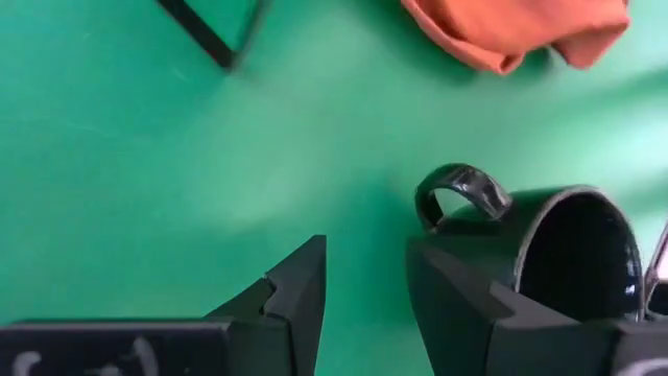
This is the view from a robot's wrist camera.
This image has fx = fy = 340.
The distance between the lens and the handle at (463, 190) is 0.17 m.
The z-distance from the camera to point (121, 103) is 0.16 m.
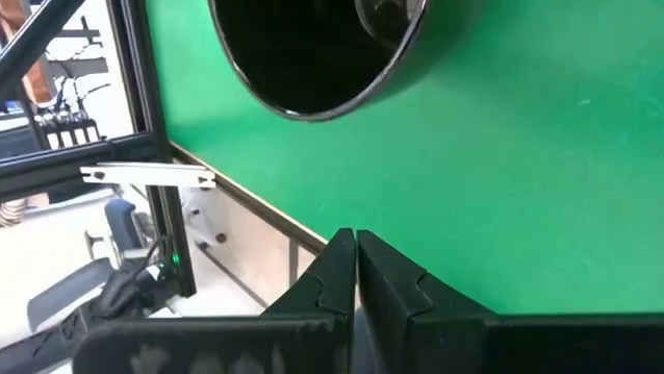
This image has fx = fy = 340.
The distance between the lens and point (526, 124) is 0.16 m.
The z-distance from the camera to point (399, 27) is 0.18 m.
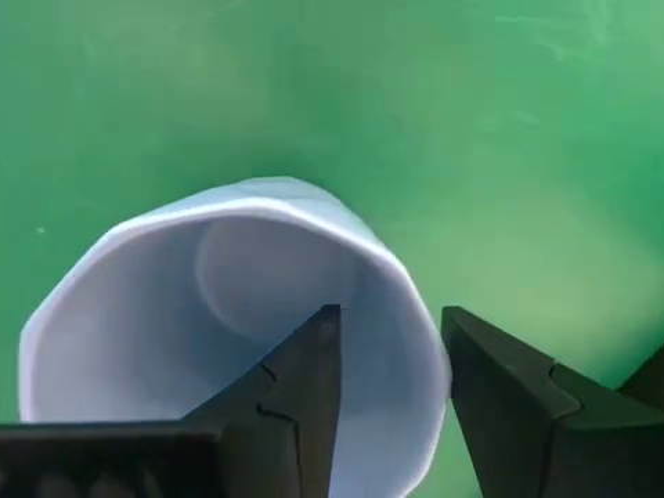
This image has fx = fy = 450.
The distance between the lens and the mug at (219, 311) is 0.16 m.
The z-distance from the camera to point (596, 150) is 0.16 m.
